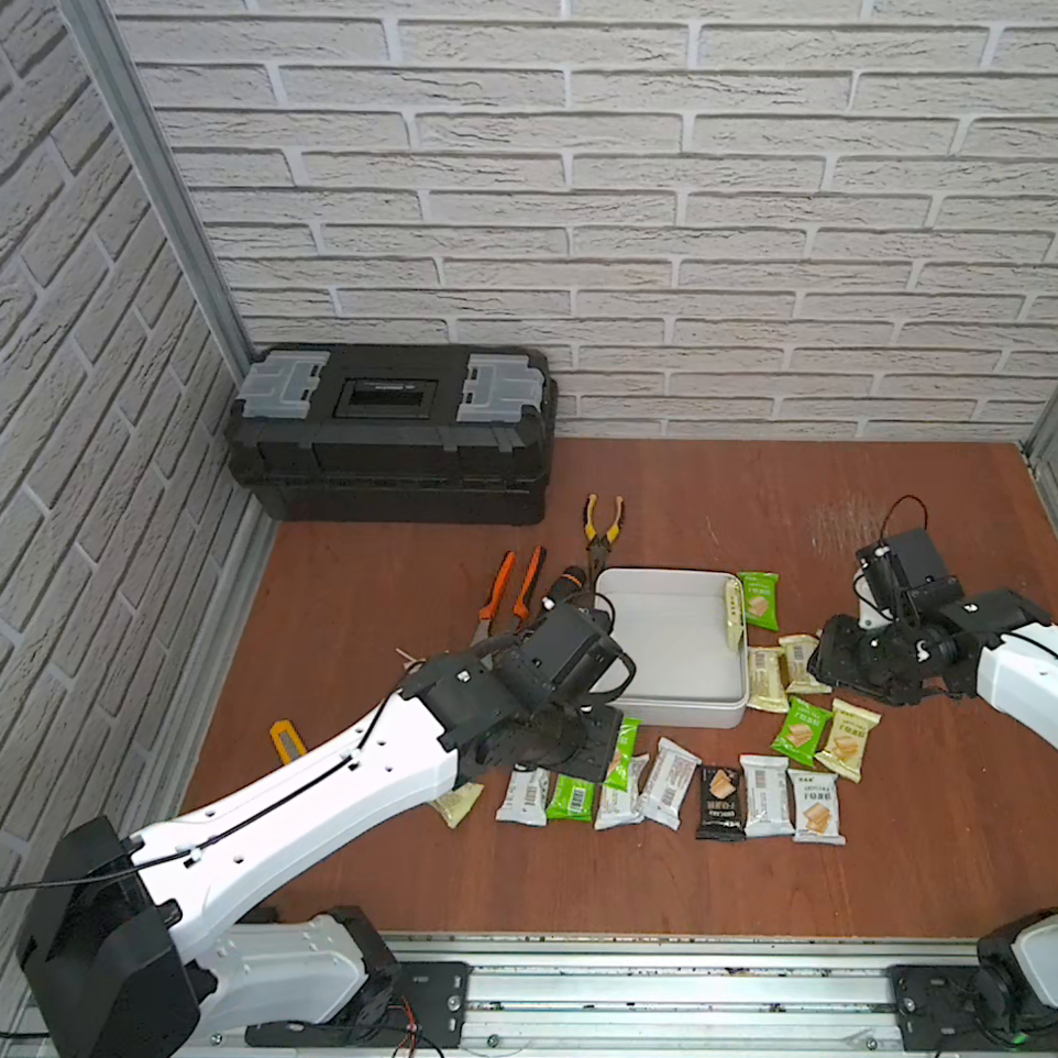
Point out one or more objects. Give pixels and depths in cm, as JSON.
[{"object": "black cookie packet", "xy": [722, 791], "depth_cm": 87.3}, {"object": "black toolbox", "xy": [416, 434], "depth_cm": 100.3}, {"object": "yellow handled small pliers", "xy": [597, 552], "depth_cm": 109.4}]
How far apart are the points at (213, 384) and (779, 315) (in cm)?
77.7
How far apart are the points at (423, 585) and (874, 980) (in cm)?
69.3
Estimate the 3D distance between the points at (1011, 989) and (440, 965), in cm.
51.4
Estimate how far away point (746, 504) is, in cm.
116.0
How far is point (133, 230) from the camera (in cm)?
89.9
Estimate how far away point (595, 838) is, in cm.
86.0
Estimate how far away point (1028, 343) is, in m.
1.137
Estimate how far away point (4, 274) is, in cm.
70.6
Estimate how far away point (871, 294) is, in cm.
106.8
